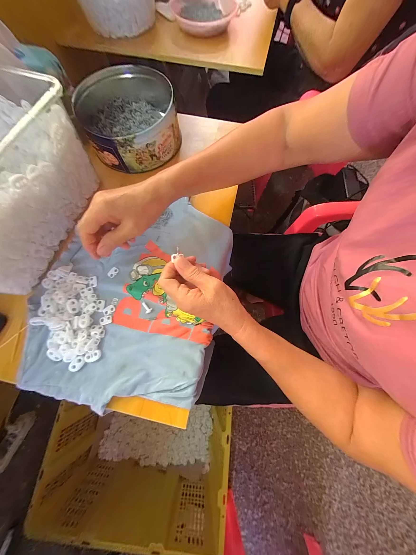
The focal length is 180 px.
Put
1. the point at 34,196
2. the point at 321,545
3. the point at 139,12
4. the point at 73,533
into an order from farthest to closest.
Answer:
the point at 321,545
the point at 139,12
the point at 73,533
the point at 34,196

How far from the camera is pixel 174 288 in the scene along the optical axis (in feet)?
0.758

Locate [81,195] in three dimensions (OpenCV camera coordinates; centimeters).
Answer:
(-23.0, -15.0, 32.5)

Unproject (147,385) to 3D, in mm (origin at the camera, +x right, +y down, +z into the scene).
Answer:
(-86, 154, 254)

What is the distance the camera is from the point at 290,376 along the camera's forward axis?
0.804 feet

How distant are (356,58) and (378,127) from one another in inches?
18.49

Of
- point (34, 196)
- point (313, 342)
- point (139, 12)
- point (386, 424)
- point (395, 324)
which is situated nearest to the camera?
point (395, 324)

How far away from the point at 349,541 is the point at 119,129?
138.7 centimetres

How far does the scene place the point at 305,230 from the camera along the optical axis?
18.04 inches

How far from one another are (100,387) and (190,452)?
61.6 cm

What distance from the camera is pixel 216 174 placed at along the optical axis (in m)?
0.267

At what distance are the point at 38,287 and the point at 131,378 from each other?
0.704 feet

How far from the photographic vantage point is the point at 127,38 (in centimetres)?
50.8

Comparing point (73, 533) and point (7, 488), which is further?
point (7, 488)

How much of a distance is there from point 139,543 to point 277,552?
0.522 meters

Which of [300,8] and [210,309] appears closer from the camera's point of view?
[210,309]

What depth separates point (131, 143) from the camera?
12.19 inches

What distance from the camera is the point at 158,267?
304 mm

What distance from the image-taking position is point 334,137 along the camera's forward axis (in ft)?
0.756

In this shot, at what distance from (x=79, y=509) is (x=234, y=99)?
4.636ft

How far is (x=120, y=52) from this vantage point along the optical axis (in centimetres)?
51.6

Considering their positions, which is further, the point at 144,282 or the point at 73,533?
the point at 73,533

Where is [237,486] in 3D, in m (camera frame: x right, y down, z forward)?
(0.105, 0.738, 0.628)
